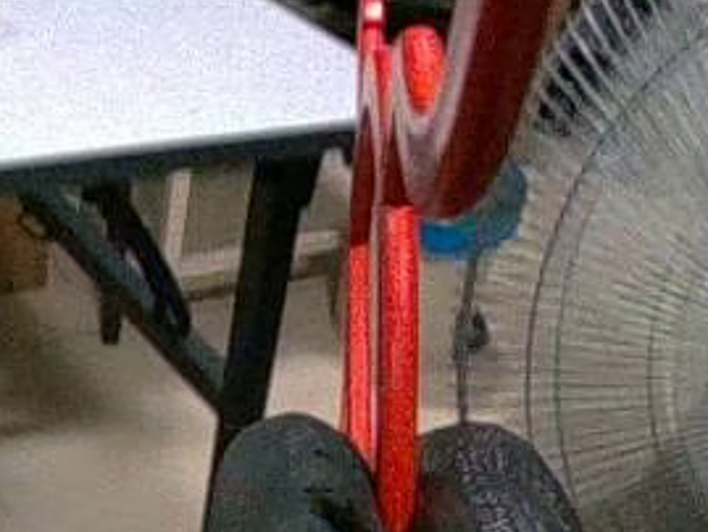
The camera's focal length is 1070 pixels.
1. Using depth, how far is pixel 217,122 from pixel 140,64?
Approx. 0.081m
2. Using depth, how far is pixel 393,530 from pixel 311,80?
Approx. 0.539m
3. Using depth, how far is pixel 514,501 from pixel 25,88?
Approx. 0.489m
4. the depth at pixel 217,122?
Approx. 0.529m
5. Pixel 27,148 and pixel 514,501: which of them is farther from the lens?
Pixel 27,148
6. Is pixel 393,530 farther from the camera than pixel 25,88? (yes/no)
No
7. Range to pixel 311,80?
Approx. 0.604m
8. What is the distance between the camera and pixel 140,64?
Approx. 0.582m
